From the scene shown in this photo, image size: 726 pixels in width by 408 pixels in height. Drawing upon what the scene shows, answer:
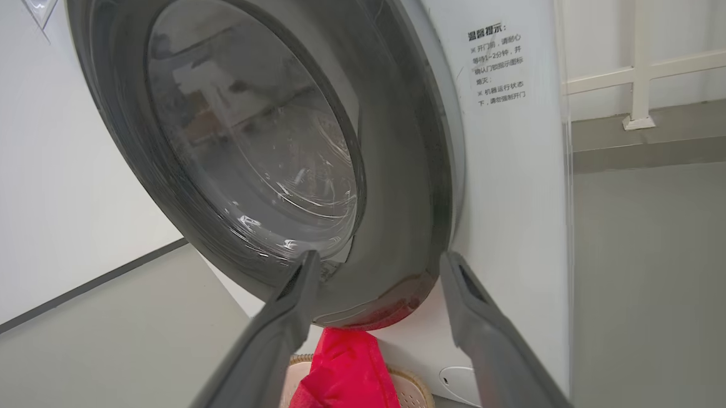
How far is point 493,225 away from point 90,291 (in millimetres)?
1873

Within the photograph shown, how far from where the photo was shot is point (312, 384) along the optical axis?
1.304 ft

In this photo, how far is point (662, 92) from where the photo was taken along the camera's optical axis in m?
0.830

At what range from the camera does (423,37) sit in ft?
0.603

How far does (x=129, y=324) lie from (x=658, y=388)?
4.541 feet

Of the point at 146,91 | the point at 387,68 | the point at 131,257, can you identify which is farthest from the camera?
the point at 131,257

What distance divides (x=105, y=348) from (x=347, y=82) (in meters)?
1.252

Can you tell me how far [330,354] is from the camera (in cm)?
43.5

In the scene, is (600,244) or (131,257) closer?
(600,244)

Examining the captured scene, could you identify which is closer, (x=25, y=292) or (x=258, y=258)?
(x=258, y=258)

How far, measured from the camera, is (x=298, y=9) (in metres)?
0.189

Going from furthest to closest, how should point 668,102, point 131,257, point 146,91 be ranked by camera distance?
point 131,257 → point 668,102 → point 146,91

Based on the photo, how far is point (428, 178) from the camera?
201 mm

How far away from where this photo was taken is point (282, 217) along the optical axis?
424mm

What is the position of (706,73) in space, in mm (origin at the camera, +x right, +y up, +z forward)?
(940, 358, 772)

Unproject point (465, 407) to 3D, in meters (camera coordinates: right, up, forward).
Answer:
(0.151, -0.301, 0.438)

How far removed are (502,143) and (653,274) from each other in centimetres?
54.6

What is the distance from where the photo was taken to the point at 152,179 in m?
0.429

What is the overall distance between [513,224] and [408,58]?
14.9 cm

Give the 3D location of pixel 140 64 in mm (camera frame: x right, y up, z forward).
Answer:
(-241, 151, 331)

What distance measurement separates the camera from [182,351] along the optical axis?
820 mm

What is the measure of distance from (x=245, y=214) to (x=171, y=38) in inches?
9.08
